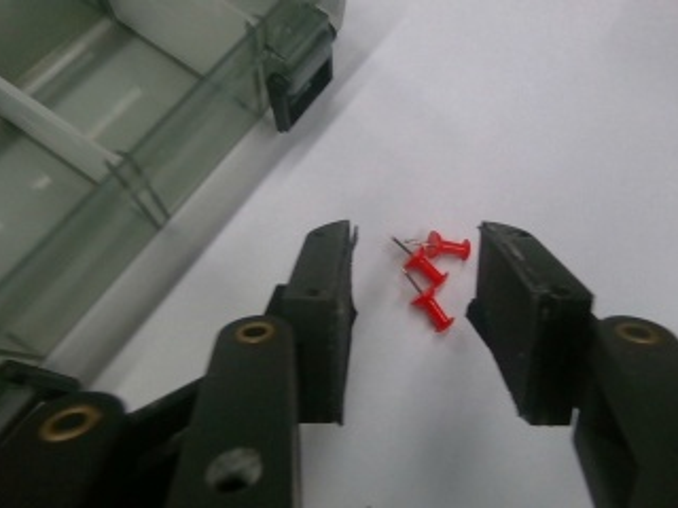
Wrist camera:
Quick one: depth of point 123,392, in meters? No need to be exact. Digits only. 0.13
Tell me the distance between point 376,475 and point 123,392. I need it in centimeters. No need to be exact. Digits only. 7
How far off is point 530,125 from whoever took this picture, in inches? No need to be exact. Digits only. 7
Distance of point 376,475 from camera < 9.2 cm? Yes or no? No.
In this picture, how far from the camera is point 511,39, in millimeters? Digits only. 180
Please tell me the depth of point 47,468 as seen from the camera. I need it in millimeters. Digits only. 53
